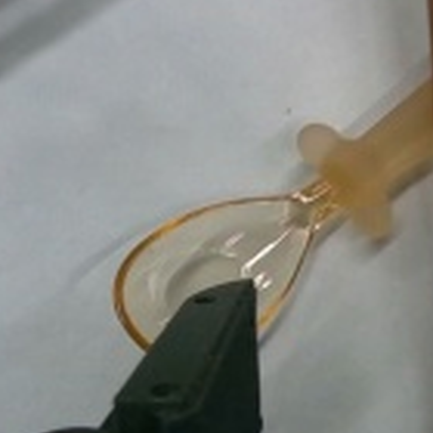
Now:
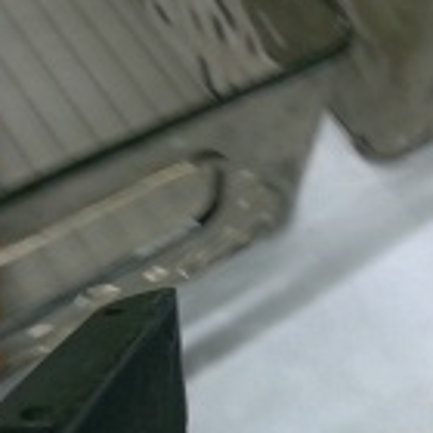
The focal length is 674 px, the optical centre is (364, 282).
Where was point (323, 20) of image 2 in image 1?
out of view
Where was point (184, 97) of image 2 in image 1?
out of view
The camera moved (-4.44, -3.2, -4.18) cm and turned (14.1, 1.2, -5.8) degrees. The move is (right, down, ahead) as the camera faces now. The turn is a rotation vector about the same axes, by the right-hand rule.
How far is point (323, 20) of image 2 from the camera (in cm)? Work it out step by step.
In image 1: out of view, so can't triangulate
Depth ~ 14.8 cm
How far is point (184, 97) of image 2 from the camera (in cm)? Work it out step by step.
In image 1: out of view, so can't triangulate
Depth ~ 21.5 cm
